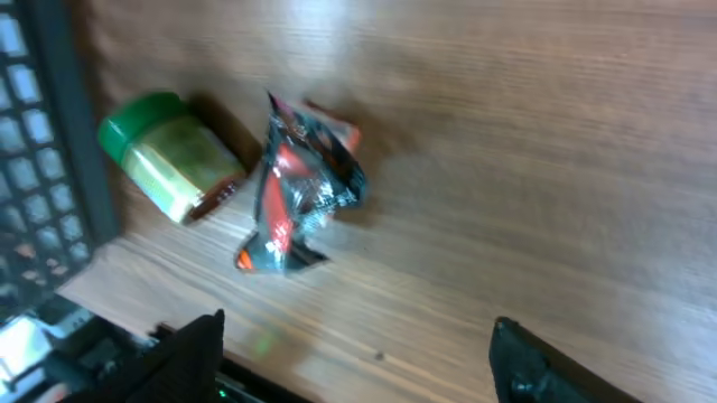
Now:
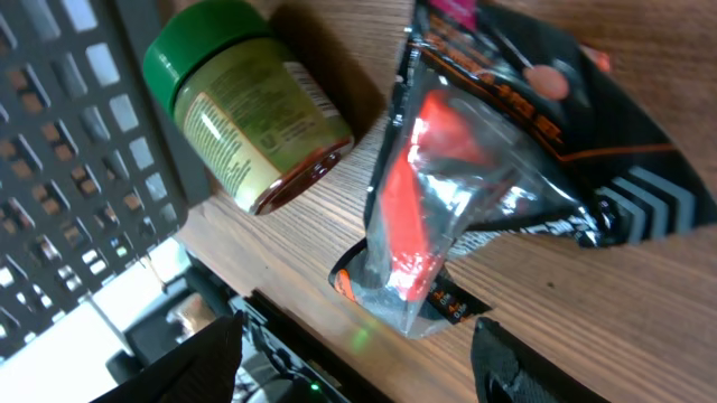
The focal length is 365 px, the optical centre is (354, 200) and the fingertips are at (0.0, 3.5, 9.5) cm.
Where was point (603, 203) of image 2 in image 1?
[352, 185]
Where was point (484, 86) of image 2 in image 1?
[306, 142]
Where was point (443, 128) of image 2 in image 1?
[290, 161]
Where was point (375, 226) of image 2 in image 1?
[261, 218]
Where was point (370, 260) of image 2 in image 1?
[260, 239]
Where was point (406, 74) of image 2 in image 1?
[270, 136]
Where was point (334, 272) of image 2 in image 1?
[238, 258]
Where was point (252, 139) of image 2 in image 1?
[182, 172]
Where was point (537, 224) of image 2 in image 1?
[333, 202]
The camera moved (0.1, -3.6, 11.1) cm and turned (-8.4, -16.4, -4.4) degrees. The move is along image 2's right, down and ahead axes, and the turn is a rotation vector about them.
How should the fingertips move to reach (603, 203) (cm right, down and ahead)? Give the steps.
In image 1: (352, 185)
Lens distortion: small
With the camera's turn undone = (352, 185) rotated by (8.4, 16.4, 4.4) degrees = (464, 133)
Parallax in x = 464 − 603 = -139 px
Pixels from centre = 464 − 354 = 110 px
Depth = (focal length × move right − pixels from centre × move ahead) / parallax = (365 × 0.1 − 110 × 11.1) / (-139) = (36.5 − 1221) / (-139) = -1184.5 / (-139) = 8.5 cm
Right of the camera = (x − centre x) × depth / focal length = (603 − 354) × 8.5 / 365 = 5.8 cm
Down from the camera = (y − centre y) × depth / focal length = (203 − 200) × 8.5 / 365 = 0.1 cm
Offset = (right, down, depth) − fingertips = (5.8, 0.1, 8.5) − (0.0, 3.5, 9.5) = (5.8, -3.4, -1.0) cm
Between the fingers? no
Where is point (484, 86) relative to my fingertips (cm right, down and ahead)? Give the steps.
In image 1: (306, 142)
Lens distortion: small
With the camera's turn undone = (306, 142) rotated by (8.4, 16.4, 4.4) degrees = (418, 85)
Parallax in x = 418 − 484 = -66 px
Pixels from centre = 418 − 354 = 64 px
Depth = (focal length × move right − pixels from centre × move ahead) / parallax = (365 × 0.1 − 64 × 11.1) / (-66) = (36.5 − 710.4) / (-66) = -673.9 / (-66) = 10.2 cm
Right of the camera = (x − centre x) × depth / focal length = (484 − 354) × 10.2 / 365 = 3.6 cm
Down from the camera = (y − centre y) × depth / focal length = (86 − 200) × 10.2 / 365 = -3.2 cm
Offset = (right, down, depth) − fingertips = (3.6, -3.2, 10.2) − (0.0, 3.5, 9.5) = (3.6, -6.7, 0.7) cm
Between the fingers? no
